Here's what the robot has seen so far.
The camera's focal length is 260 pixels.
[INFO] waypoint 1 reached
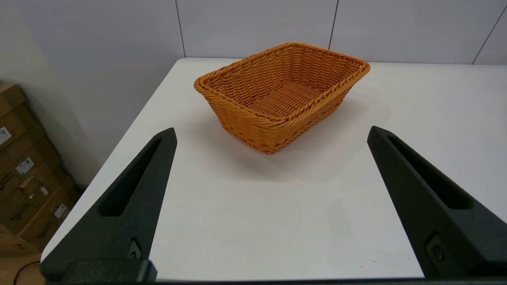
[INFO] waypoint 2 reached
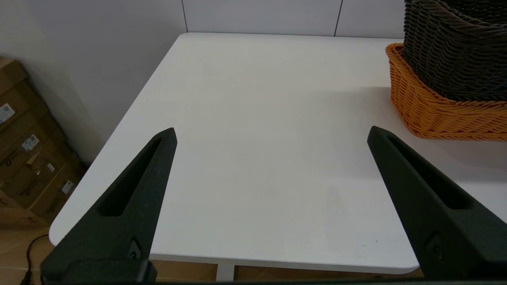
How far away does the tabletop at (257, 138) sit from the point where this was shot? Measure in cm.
39.8 cm
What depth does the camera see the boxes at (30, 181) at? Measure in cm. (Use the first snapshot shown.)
90.0 cm
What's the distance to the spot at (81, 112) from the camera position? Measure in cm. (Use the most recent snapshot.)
92.9 cm
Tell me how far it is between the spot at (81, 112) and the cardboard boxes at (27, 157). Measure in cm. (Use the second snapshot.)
23.0 cm
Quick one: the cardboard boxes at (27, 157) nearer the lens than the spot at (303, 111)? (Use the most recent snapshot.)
no
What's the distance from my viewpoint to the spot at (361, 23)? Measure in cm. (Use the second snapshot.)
66.3 cm
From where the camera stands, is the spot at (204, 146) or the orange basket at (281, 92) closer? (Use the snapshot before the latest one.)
the spot at (204, 146)
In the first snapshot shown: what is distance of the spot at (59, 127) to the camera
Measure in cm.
91.5 cm
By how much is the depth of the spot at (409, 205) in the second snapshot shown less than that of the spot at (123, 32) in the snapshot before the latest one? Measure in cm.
58.2 cm
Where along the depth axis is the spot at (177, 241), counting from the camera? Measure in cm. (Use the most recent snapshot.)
27.9 cm
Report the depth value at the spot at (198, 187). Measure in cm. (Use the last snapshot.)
33.2 cm
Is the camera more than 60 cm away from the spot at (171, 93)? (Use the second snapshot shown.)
no
